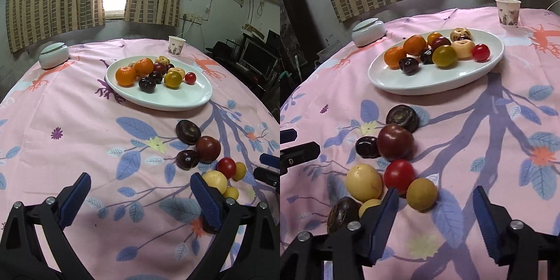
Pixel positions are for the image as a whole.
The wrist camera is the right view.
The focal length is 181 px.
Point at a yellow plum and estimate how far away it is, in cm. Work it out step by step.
Pixel: (422, 195)
Edge pixels: (414, 209), (429, 179)
Apparent span = √((429 - 414)² + (209 - 179)²) = 34 px
Real span ≈ 2.9 cm
Depth = focal length × real span / apparent span = 181 × 2.9 / 34 = 15.4 cm
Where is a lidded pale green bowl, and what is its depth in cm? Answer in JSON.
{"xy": [369, 31], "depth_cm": 53.5}
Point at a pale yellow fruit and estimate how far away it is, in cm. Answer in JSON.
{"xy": [364, 182], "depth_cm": 16.0}
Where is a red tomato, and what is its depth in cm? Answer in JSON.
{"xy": [399, 176], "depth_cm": 16.0}
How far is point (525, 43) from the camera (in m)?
0.310
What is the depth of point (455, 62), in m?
0.303
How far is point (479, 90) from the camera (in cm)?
24.2
